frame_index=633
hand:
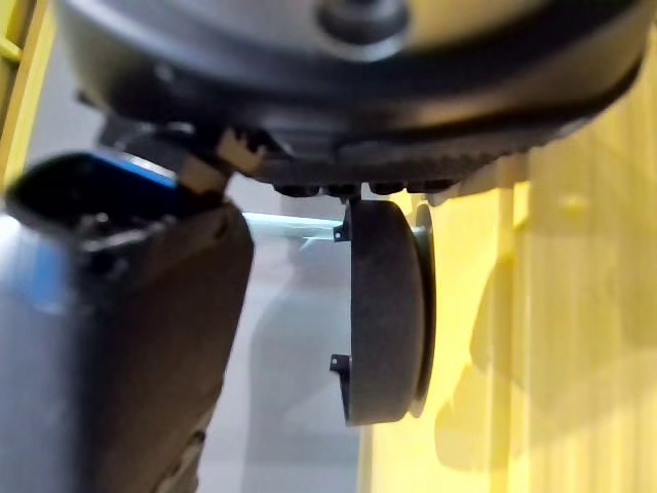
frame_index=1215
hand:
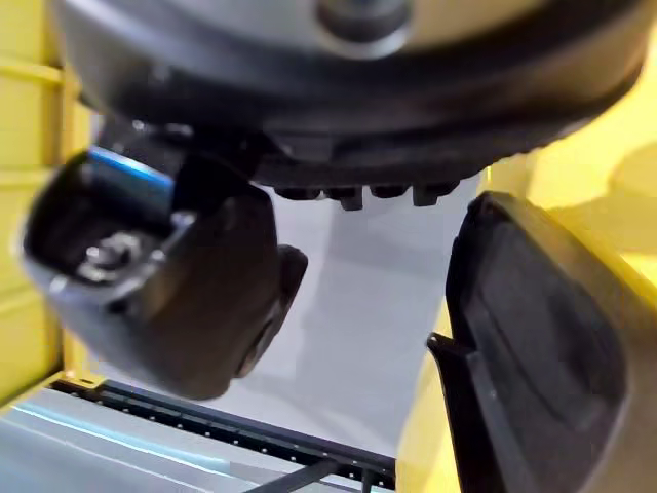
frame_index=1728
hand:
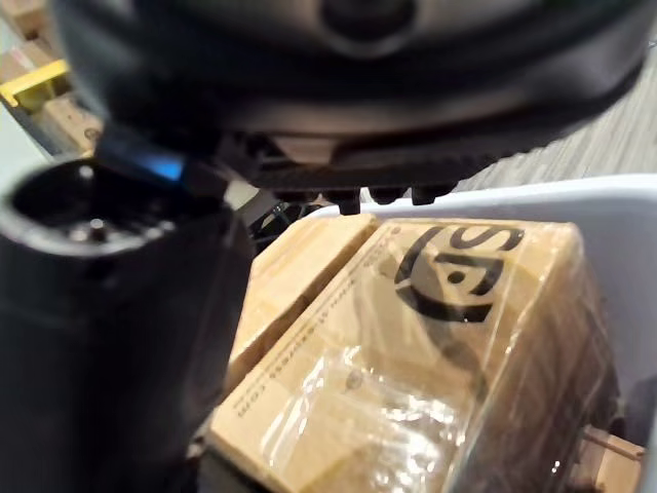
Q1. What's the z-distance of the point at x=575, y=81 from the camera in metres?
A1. 0.049 m

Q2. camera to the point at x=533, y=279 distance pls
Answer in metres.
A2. 0.134 m

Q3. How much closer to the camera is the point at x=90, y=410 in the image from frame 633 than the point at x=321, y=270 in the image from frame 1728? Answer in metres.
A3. 0.174 m

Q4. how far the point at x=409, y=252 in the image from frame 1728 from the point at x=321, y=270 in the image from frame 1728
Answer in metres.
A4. 0.066 m

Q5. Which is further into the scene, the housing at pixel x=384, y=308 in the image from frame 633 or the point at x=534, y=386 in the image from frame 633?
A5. the housing at pixel x=384, y=308 in the image from frame 633

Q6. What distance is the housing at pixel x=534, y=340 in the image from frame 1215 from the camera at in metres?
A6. 0.117 m

